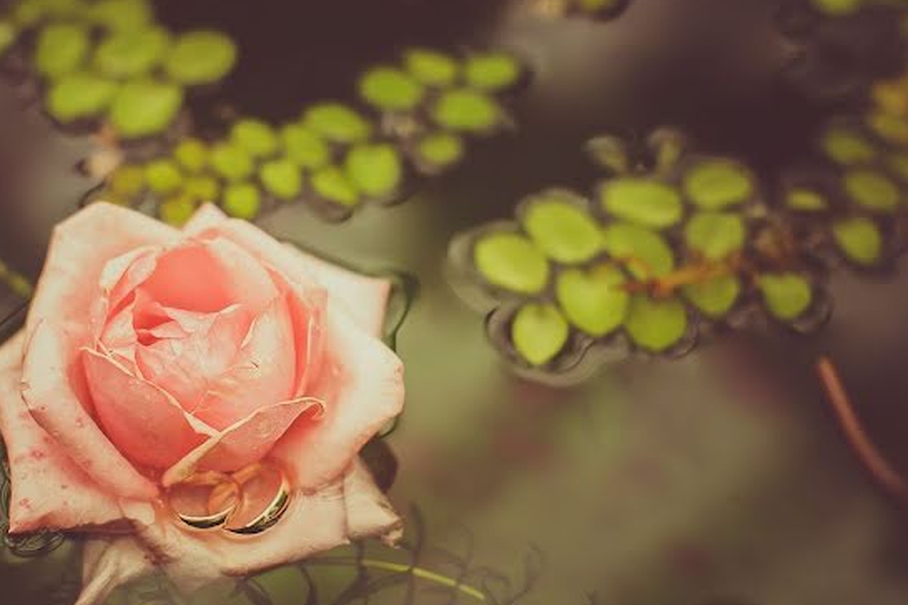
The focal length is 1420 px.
how far away is the floating rose on water near (192,398) from the camera in this shot
(Unit: centimeters) Roughly is fine. Digits only. 32
Need depth of the pair of gold rings from the camera. (Unit: centimeters) Roughly is fine. Digits only. 33
farther from camera: the surface at (576,469) or the surface at (799,15)? surface at (799,15)
What's the spatial distance between the pair of gold rings near (233,501) and the surface at (576,469) (centimeters)? Roughly is fine. Digits only. 10
